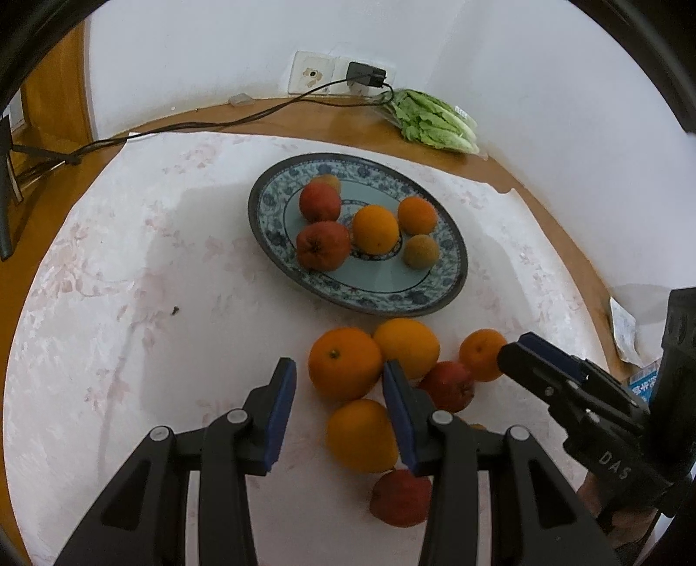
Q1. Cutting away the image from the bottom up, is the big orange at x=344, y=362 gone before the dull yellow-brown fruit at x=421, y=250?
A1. Yes

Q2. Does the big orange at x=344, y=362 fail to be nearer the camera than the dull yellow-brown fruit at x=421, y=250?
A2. No

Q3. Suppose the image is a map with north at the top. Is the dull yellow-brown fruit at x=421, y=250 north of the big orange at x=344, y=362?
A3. Yes

